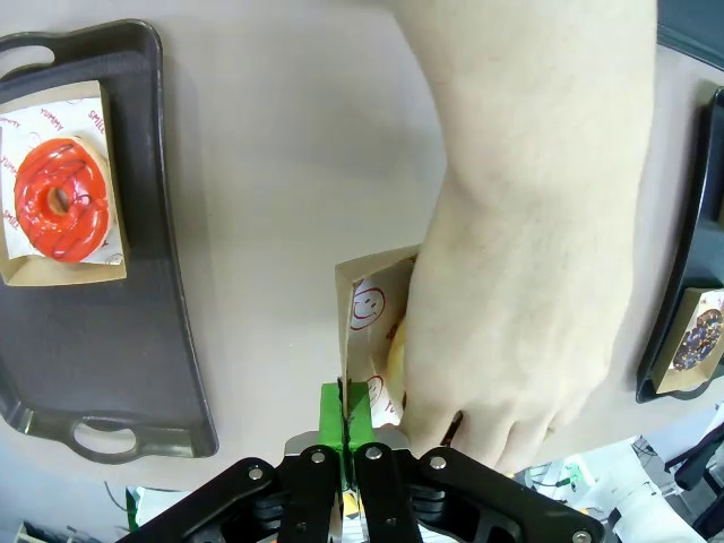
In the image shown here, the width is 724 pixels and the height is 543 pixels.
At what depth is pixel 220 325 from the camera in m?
0.331

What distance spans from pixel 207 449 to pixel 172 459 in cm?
8.0

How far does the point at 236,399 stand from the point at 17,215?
0.257m

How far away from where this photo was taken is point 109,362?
1.091 ft

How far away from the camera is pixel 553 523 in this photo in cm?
6.9

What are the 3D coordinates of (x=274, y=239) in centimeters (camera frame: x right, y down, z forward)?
(-6.5, -2.9, 30.6)

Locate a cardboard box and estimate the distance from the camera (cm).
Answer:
[368,299], 13.6 cm

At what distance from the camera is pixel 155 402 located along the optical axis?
0.357 m

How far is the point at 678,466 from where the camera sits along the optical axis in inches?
59.70

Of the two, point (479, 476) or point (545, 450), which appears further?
point (545, 450)

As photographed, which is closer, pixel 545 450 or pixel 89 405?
pixel 89 405

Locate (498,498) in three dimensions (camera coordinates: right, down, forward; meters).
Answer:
(0.031, 0.050, 0.080)

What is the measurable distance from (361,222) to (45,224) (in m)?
0.243

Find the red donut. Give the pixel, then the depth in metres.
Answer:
[62, 200], 0.235 metres

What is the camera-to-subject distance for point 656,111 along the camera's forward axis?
0.289 metres

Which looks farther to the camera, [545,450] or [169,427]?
[545,450]

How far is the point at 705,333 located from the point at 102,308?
0.652 metres

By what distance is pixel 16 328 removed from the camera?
0.307 m

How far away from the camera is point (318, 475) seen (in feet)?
0.308
